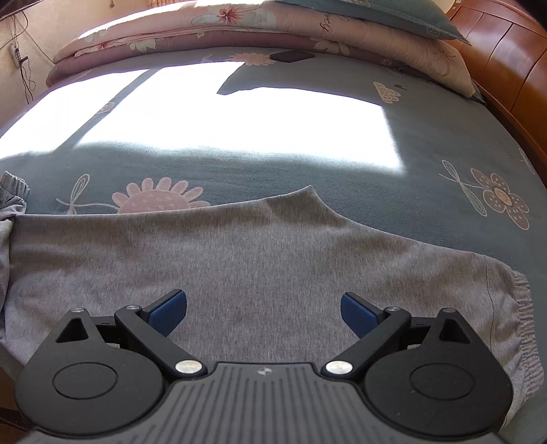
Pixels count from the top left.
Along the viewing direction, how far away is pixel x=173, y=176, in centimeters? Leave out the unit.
32.3
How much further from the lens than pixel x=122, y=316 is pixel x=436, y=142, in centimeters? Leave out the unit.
31.4
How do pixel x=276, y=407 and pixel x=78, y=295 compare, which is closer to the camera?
pixel x=276, y=407
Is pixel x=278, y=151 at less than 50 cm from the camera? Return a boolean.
True
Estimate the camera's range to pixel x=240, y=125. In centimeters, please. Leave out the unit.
39.1
